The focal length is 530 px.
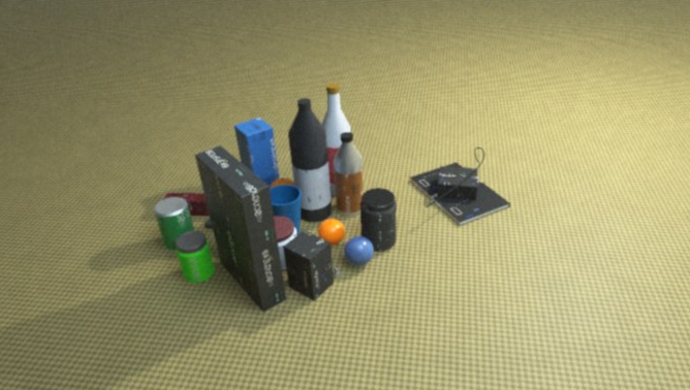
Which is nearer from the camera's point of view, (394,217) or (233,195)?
(233,195)

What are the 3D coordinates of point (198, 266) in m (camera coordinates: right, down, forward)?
(-0.312, 0.154, 1.154)

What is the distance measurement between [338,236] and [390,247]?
0.410 feet

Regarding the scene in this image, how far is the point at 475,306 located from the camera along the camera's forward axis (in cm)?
108.4

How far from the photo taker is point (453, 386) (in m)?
0.934

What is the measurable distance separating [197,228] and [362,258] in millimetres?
445

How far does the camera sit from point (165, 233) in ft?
4.076

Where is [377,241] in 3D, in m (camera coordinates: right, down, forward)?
(0.075, 0.107, 1.214)

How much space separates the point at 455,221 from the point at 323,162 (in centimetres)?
35.8

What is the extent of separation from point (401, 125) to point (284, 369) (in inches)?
38.86

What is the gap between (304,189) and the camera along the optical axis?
1286 mm

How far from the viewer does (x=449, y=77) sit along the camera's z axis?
2.050 metres

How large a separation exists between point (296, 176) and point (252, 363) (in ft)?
1.501

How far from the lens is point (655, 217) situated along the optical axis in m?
1.294

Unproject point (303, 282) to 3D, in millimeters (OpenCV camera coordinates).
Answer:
(-86, 181, 1110)

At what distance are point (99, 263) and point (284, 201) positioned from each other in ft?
1.458

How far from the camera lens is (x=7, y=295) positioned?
1180mm

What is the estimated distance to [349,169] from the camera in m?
1.268

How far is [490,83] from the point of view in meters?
1.996
